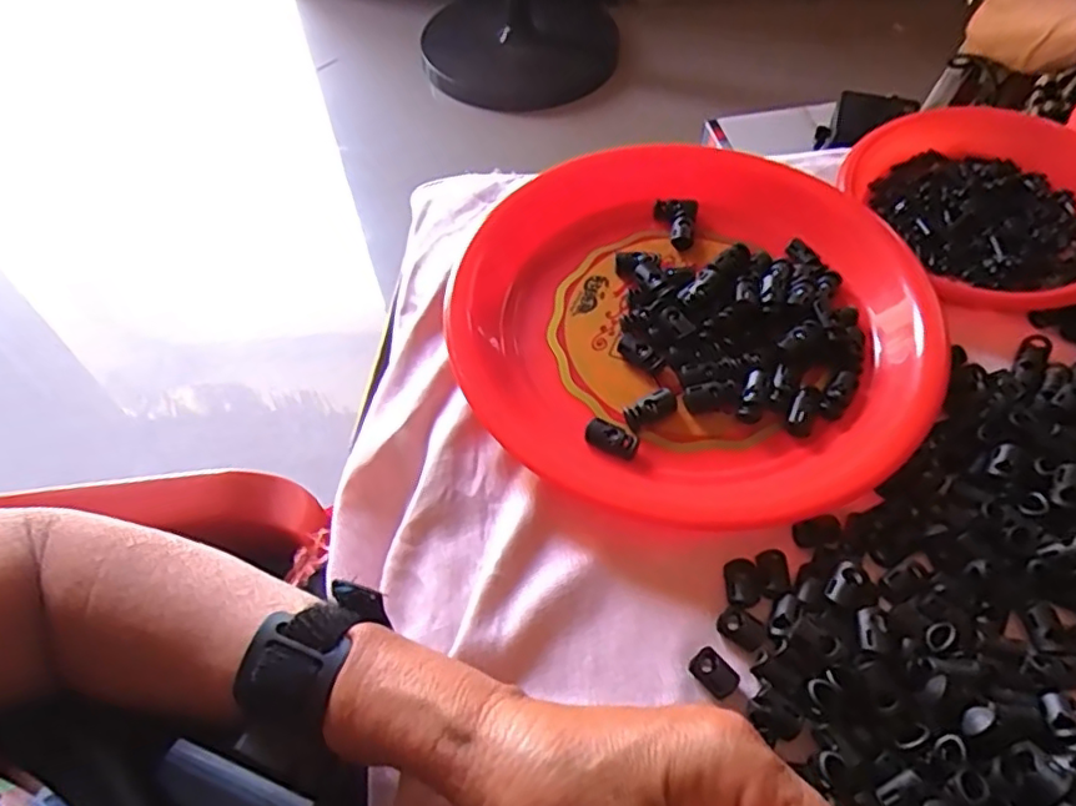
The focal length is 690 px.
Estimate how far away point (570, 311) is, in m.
0.382
